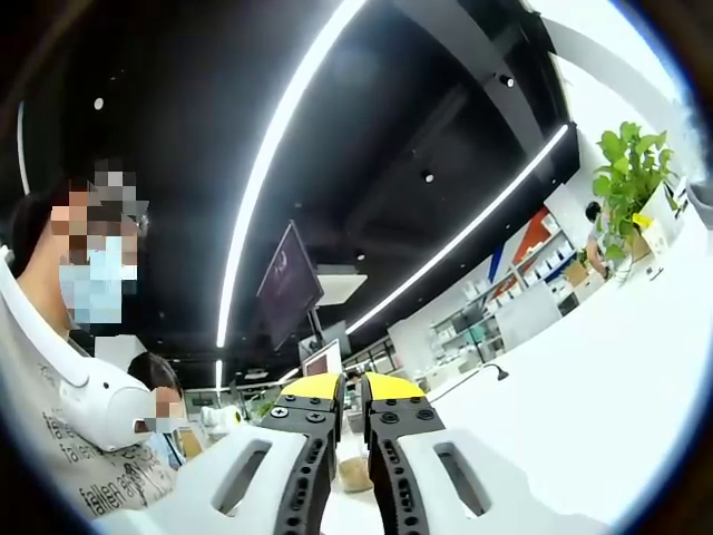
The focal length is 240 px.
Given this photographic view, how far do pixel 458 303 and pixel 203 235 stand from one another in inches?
213.16

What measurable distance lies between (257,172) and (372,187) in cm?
152.9

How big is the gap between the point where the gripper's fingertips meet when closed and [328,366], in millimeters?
834

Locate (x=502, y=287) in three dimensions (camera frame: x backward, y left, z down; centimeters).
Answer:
(-464.4, -346.0, 47.3)

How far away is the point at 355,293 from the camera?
4745 mm

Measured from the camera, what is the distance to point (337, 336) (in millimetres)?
2244

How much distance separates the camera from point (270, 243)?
119.12 inches

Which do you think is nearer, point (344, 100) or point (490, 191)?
point (344, 100)

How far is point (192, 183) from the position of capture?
1921 millimetres

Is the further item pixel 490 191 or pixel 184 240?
pixel 490 191

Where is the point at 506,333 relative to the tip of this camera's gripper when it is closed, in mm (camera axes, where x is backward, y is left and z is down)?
(-1195, -1040, 407)

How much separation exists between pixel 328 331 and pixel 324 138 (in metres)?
1.947

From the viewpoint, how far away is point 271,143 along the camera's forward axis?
151.5 centimetres

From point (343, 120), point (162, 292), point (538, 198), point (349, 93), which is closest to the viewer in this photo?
point (349, 93)

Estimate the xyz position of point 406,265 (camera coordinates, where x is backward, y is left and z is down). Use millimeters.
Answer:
(-4504, -1024, -14)

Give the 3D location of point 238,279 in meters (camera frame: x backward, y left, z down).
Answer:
(-3.366, 1.782, 0.197)

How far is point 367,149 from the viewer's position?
234.5 cm

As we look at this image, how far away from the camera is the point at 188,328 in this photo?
384.3 centimetres

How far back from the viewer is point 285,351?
5.300m

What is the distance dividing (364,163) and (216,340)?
4.646 meters

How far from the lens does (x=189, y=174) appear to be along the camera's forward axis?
184.0 centimetres

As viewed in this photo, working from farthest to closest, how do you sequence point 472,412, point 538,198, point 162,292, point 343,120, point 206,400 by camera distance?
point 206,400, point 538,198, point 162,292, point 343,120, point 472,412

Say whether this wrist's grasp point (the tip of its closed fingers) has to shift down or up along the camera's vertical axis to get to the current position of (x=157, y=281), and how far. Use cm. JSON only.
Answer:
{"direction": "down", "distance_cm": 17.5}

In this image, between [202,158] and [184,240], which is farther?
[184,240]

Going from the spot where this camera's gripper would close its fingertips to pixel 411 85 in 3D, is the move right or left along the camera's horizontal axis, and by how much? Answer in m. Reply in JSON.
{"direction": "right", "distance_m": 0.570}

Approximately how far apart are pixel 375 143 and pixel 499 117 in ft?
6.019

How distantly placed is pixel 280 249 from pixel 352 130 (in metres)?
1.715
